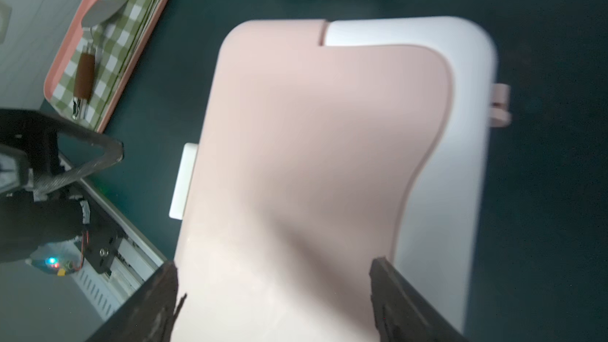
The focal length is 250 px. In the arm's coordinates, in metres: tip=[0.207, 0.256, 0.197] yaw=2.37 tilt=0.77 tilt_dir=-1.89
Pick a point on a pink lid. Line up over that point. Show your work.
Pink lid: at (310, 148)
Spot straight below the gripper: (298, 253)
Offset right in the picture ≈ 0.009 m
Offset up in the picture ≈ 0.053 m
Picture right, in the arm's axes = (cos(yaw), sin(yaw)) = (cos(2.37), sin(2.37)) = (-0.717, 0.697)
Picture up, in the arm's axes = (-sin(yaw), cos(yaw)) = (-0.697, -0.717)
Move = offset right * picture right + offset up * picture up = 0.009 * (-0.717, 0.697) + 0.053 * (-0.697, -0.717) = (-0.043, -0.032) m
Target = tip + move = (0.207, 0.256) + (-0.043, -0.032) = (0.164, 0.224) m
Length of the move = sqrt((-0.043)^2 + (-0.032)^2) = 0.054 m
Lined up before the move (within 0.02 m)? 0.054 >= 0.02, so no
